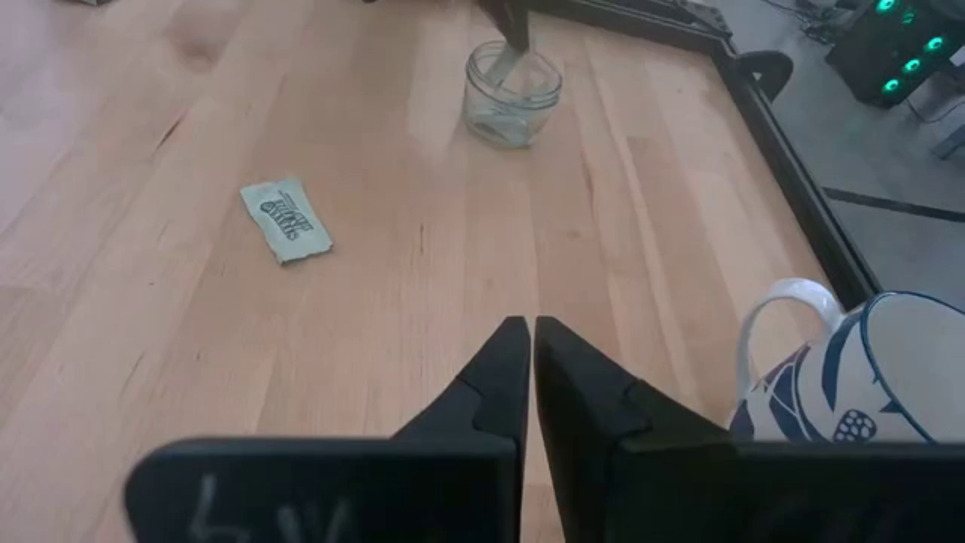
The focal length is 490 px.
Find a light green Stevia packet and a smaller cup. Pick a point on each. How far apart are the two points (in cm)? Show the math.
Light green Stevia packet: at (296, 236), depth ≈ 28.1 cm
Smaller cup: at (514, 82), depth ≈ 35.9 cm
Difference in the image plane ≈ 17.7 cm
Depth difference = 35.9 - 28.1 = 7.8 cm
Straight-line distance = sqrt(difference in the image plane^2 + depth difference^2) = sqrt(17.7^2 + 7.8^2) = 19.3 cm
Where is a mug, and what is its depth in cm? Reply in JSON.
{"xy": [866, 386], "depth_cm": 18.2}
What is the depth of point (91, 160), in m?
0.280
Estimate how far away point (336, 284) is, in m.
0.271
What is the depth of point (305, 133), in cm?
33.5
